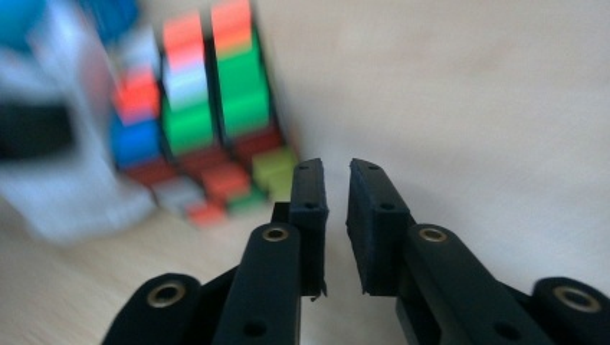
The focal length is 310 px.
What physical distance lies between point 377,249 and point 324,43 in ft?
0.506

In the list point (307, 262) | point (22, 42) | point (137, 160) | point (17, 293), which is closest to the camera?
point (307, 262)

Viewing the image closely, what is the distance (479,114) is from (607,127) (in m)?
0.050

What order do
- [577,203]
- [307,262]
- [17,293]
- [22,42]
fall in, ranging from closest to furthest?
1. [307,262]
2. [577,203]
3. [17,293]
4. [22,42]

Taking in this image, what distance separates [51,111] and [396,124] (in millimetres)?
137

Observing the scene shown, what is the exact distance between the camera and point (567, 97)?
145 mm

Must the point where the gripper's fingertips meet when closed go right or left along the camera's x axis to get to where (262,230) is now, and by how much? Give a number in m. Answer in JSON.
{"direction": "left", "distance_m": 0.019}

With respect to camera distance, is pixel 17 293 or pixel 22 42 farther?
pixel 22 42

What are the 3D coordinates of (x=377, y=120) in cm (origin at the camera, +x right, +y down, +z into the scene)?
(3.7, -2.7, 16.0)

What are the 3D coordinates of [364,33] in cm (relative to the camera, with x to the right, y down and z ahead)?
(3.7, -8.5, 19.1)

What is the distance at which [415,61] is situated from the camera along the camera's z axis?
0.173 meters

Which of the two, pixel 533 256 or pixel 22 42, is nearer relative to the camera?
pixel 533 256

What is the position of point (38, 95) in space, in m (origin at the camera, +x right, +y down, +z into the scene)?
(-0.077, -0.022, 0.090)

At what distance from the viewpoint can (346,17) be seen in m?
0.201

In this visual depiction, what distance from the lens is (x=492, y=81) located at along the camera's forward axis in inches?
6.18

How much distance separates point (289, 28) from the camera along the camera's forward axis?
0.207m

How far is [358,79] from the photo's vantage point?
0.572 feet

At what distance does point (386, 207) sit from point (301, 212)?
0.067 ft

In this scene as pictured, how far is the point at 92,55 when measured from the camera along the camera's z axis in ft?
0.342

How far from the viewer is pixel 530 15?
17.2 cm

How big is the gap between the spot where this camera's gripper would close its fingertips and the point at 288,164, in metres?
0.022

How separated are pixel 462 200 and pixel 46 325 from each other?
0.637 feet

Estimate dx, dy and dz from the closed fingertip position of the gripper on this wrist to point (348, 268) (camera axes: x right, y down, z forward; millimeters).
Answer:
(9, 33, 16)

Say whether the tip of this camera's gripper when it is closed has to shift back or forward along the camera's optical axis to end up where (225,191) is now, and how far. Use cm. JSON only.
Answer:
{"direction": "forward", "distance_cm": 1.9}

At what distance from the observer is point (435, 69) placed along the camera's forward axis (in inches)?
6.60

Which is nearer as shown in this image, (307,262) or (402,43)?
(307,262)

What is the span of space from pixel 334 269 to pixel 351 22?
15.3 centimetres
